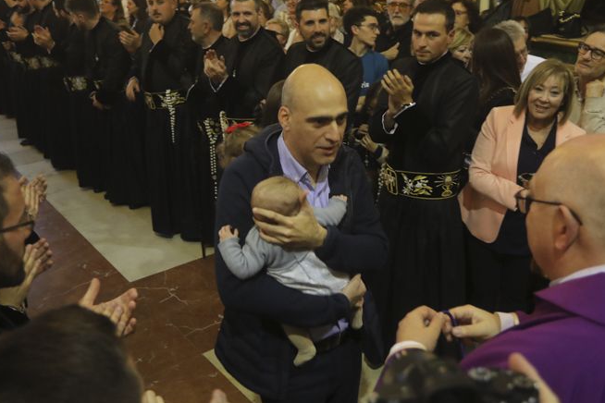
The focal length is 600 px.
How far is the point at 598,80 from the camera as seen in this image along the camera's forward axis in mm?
3916

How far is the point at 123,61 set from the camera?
564 centimetres

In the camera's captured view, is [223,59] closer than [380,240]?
No

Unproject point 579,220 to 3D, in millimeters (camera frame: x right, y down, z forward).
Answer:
(613, 42, 1334)

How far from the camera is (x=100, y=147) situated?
6207mm

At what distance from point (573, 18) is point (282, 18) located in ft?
11.9

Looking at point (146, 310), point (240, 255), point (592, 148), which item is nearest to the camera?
point (592, 148)

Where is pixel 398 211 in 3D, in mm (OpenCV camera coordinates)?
(565, 58, 3556)

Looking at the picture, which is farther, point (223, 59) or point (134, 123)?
point (134, 123)

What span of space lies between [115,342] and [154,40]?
14.8 feet

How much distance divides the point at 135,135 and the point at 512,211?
144 inches

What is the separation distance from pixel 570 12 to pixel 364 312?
21.7 ft

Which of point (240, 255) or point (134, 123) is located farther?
point (134, 123)

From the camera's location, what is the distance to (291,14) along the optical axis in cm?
729

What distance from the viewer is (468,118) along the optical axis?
3236mm

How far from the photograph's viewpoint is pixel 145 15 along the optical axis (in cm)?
687

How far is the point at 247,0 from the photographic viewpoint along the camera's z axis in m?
4.75

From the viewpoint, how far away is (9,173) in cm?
175

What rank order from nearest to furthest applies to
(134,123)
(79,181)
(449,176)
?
(449,176) → (134,123) → (79,181)

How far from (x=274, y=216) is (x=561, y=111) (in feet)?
6.62

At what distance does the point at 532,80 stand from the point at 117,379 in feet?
9.21

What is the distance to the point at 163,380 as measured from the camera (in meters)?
3.53

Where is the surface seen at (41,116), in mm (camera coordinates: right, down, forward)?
(-3183, -1041, 7369)
